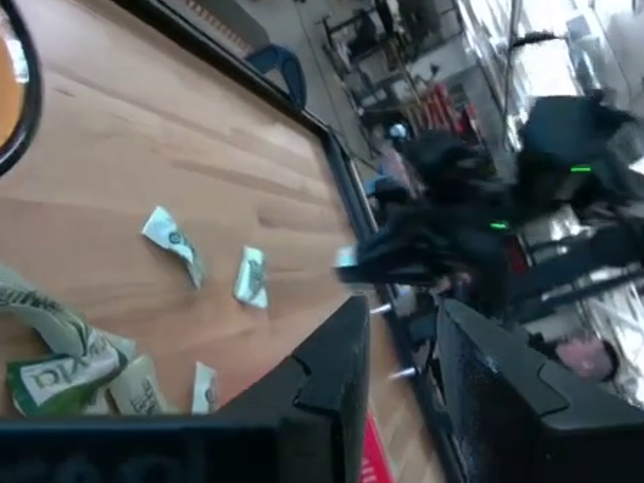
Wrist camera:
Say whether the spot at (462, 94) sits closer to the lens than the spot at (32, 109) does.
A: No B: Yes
A
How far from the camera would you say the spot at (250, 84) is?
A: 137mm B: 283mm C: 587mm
C
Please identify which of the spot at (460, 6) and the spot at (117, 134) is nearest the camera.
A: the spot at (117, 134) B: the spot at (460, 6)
A
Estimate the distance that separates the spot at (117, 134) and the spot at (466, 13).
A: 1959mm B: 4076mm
B
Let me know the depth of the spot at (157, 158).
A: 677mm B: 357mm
B
